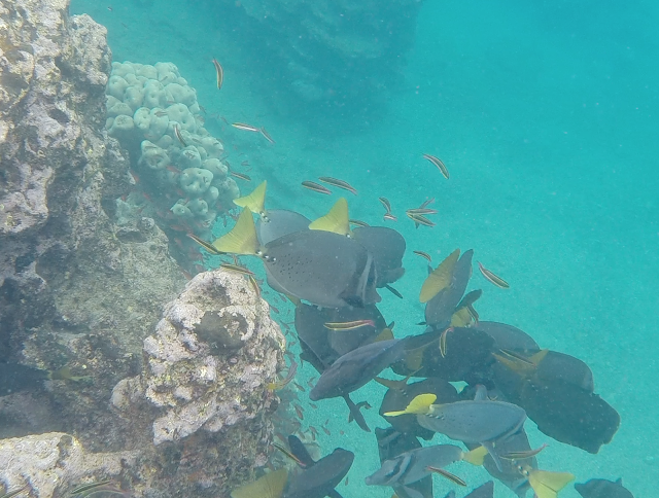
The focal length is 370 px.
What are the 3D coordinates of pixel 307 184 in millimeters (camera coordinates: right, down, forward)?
(-286, -831, 4832)

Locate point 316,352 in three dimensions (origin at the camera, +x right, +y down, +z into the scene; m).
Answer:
(-0.10, 0.78, 2.83)

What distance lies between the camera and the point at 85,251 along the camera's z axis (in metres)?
3.43

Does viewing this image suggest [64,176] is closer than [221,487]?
No

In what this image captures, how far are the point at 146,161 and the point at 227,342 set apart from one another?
5068 mm

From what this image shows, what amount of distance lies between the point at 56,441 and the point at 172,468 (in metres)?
0.66

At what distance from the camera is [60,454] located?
81.8 inches

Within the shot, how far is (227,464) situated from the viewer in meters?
2.36

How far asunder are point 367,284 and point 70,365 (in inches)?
89.7

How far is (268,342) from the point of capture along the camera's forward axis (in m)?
2.55

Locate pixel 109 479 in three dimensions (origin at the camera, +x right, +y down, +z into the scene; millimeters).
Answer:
(-1350, 1419, 2297)

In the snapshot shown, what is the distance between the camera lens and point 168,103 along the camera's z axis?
7.63 meters

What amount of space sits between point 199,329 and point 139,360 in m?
0.83

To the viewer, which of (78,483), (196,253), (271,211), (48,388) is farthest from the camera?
(196,253)

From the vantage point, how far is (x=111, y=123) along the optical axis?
21.4 feet

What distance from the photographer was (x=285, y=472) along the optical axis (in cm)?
232

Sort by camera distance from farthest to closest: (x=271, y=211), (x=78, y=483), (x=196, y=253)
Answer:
(x=196, y=253), (x=271, y=211), (x=78, y=483)

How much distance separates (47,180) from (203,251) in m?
5.59

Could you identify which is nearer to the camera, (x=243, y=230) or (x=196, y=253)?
(x=243, y=230)

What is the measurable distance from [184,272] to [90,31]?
2968 mm

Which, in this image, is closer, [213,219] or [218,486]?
[218,486]

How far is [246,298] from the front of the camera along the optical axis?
2434mm

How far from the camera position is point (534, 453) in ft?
9.82
